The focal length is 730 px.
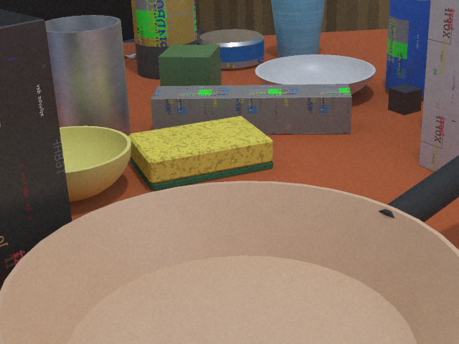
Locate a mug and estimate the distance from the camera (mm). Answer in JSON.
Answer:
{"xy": [89, 72], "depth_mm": 640}

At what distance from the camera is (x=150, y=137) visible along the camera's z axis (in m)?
0.618

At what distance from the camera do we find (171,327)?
403 millimetres

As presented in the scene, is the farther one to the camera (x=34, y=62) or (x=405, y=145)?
(x=405, y=145)

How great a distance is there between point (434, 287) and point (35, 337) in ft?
0.688

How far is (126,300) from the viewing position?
0.430m

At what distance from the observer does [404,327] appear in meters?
0.395

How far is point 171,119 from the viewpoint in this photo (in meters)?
0.690

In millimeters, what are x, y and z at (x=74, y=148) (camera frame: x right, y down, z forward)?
(-132, -20, 620)

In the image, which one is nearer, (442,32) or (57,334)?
(57,334)

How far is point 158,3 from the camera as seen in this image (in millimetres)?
841

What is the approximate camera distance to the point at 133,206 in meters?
0.461

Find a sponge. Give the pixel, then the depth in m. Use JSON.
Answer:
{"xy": [199, 152], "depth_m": 0.584}

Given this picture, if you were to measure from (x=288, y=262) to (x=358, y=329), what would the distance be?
0.262 feet

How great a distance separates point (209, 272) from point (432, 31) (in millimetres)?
262

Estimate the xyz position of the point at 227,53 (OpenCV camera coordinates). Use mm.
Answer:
(-2, -145, 889)

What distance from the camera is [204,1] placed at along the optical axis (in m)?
4.353

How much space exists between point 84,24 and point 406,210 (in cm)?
38.9

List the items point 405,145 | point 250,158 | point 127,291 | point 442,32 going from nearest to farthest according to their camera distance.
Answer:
point 127,291 < point 442,32 < point 250,158 < point 405,145
